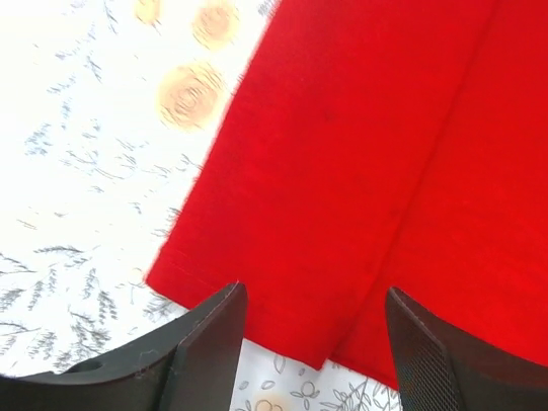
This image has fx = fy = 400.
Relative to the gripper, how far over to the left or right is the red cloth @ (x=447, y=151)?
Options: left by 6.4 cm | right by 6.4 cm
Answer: right by 6.4 cm
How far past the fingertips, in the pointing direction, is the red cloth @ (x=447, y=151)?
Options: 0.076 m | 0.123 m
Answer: 0.076 m
